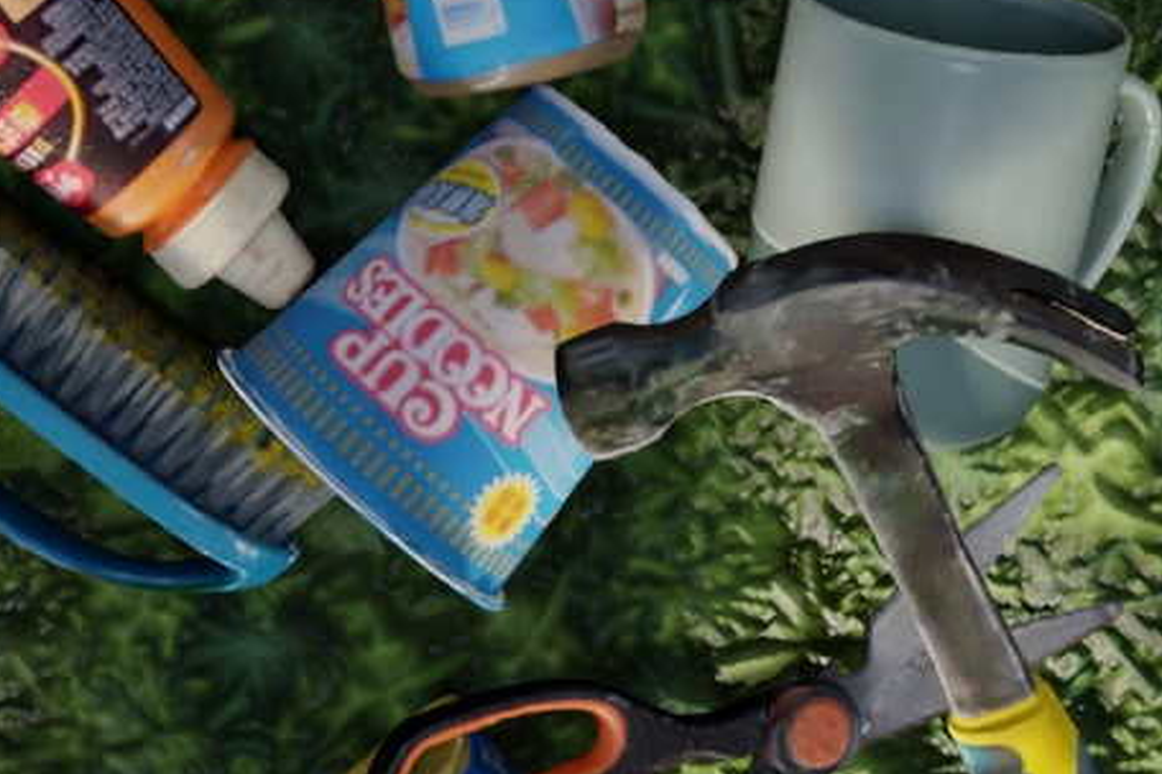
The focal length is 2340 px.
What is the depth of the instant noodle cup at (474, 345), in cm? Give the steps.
Endpoints: (636, 153), (341, 501)
Real span ≈ 11.7 cm
Span in the image = √((636 - 341)² + (501 - 153)²) = 456 px
Distance from the camera = focal length × real span / span in the image = 2340 × 11.7 / 456 = 60.0 cm
